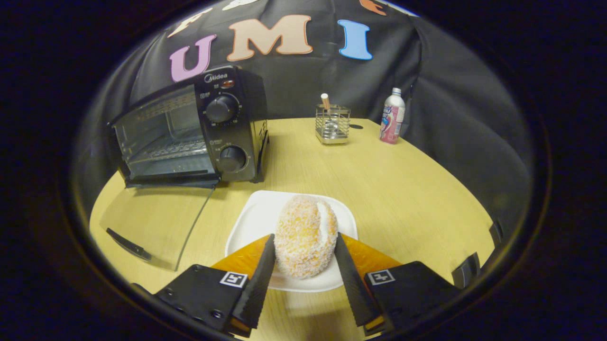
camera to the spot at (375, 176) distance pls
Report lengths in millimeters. 280 millimeters.
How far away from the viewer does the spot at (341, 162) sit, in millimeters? The depth is 316 millimeters.
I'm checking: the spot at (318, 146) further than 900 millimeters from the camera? nope
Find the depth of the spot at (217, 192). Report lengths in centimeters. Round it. Looks like 22 centimeters.
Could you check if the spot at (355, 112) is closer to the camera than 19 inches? nope
